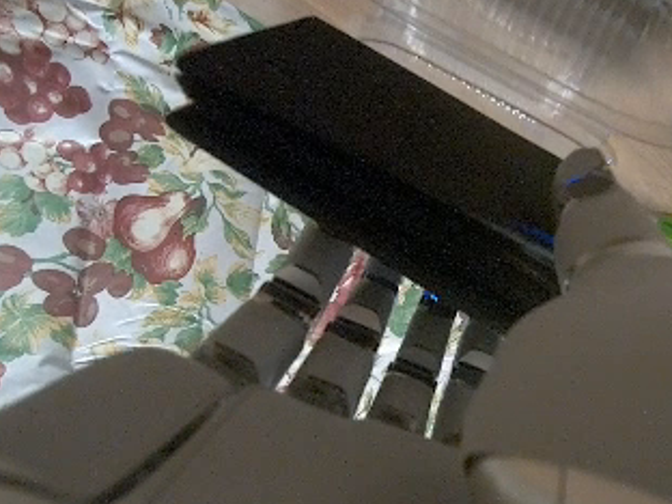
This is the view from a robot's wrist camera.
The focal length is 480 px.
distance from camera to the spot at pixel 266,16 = 49.8 cm
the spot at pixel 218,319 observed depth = 59.8 cm
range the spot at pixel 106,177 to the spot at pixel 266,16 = 19.9 cm
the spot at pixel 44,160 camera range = 49.5 cm
